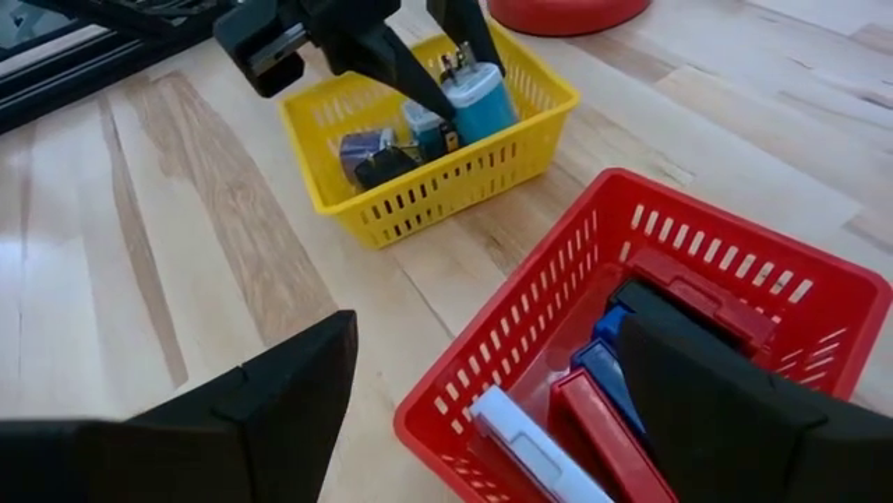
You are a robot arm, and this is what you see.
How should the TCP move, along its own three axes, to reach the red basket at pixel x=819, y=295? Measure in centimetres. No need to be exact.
The TCP reaches the red basket at pixel x=819, y=295 after a tool-frame translation of 14 cm to the right, 2 cm down and 6 cm forward.
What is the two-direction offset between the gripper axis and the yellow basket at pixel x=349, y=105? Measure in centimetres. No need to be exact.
Shift 8 cm to the left and 4 cm up.
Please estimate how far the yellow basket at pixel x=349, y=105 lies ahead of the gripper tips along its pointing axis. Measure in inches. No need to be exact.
9 in more.
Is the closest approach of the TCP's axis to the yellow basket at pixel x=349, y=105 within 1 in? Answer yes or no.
No.
